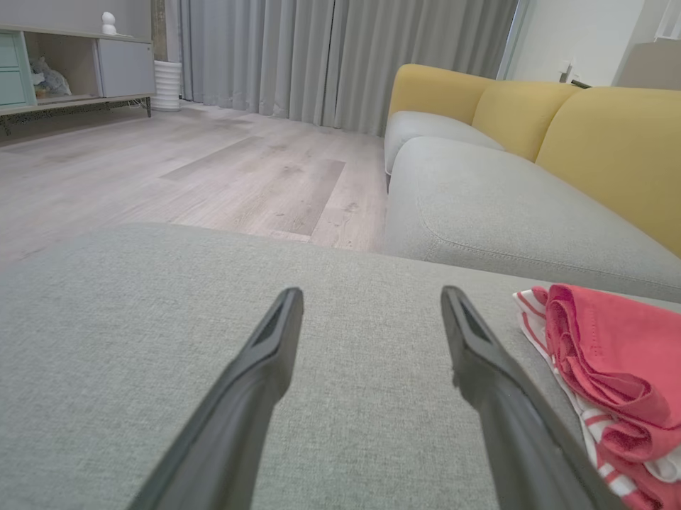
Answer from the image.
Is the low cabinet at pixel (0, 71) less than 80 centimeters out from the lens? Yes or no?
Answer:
no
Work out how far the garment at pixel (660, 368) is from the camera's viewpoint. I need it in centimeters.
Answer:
18 centimeters
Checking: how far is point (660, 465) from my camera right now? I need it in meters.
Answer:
0.14 meters
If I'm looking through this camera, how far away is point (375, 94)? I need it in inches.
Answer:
131 inches
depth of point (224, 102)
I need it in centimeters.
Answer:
349 centimeters
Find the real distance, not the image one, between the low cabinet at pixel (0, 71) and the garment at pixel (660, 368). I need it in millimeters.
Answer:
2271 millimeters
